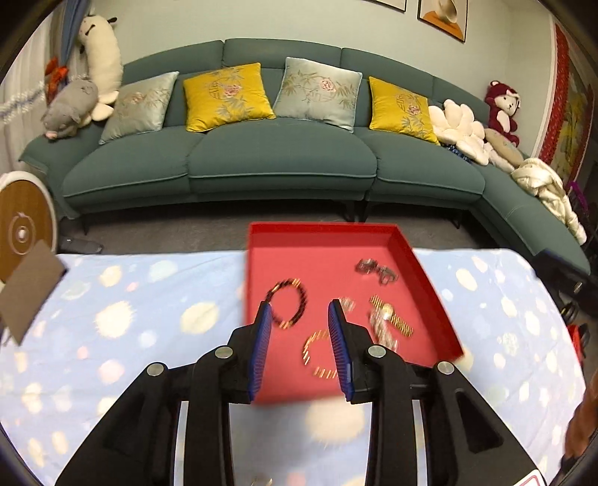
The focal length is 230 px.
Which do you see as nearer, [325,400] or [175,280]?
[325,400]

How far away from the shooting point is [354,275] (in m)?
0.34

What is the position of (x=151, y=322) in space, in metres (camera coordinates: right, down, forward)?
(-0.193, 0.092, 0.247)

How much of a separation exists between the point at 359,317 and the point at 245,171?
0.64 m

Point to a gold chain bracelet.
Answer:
(317, 351)

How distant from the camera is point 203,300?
28.3 cm

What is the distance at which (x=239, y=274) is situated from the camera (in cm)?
31.9

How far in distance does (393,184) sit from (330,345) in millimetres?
774

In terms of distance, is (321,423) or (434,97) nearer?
(321,423)

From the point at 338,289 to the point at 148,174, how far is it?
2.559 ft

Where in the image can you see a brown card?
[30,284]

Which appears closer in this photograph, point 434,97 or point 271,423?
point 271,423

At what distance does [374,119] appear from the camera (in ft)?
3.40

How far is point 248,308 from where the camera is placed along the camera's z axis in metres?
0.25

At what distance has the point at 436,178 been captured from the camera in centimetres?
84.6

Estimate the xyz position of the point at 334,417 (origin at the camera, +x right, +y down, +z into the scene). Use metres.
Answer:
(0.035, 0.172, 0.193)

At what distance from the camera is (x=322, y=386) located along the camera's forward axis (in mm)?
219

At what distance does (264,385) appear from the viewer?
214mm

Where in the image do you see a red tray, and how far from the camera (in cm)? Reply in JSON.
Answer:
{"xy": [321, 236], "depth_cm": 36.0}

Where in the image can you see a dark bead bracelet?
(289, 307)

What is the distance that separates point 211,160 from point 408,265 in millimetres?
699

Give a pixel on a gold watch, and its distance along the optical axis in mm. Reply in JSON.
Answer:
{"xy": [390, 316], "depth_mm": 286}
